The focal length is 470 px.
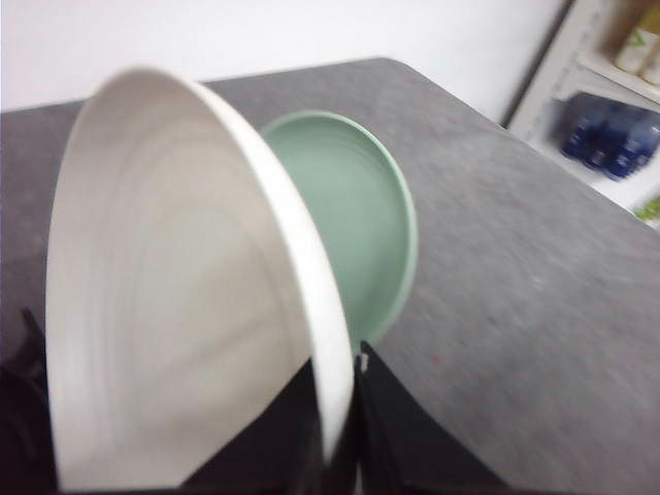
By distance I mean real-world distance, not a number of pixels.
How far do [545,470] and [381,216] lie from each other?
10.02 inches

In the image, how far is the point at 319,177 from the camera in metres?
0.380

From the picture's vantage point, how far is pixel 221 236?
18.0 cm

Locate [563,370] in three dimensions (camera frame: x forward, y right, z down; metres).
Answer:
(0.472, 0.220, 0.124)

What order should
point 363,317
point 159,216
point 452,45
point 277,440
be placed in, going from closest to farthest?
point 277,440 < point 159,216 < point 363,317 < point 452,45

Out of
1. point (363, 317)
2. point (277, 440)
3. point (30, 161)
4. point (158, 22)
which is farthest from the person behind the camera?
point (158, 22)

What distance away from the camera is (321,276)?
0.317 feet

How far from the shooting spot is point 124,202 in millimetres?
208

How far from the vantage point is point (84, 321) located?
0.716ft

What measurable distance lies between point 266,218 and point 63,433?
139 mm

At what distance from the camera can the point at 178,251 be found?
19.5 centimetres

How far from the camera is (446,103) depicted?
860 millimetres

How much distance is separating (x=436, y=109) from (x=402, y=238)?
0.562 meters

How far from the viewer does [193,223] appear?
0.615 ft

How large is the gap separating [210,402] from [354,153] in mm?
225

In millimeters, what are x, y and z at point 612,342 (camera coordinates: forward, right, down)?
(515, 293, 105)

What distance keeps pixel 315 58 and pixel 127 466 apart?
2.430 feet

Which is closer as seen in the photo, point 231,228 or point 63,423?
point 231,228

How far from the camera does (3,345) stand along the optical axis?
1.177 feet

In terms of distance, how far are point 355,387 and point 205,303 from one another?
0.338ft

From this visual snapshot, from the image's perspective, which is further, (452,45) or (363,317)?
(452,45)

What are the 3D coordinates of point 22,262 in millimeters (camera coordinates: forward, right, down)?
(415, -283, 14)
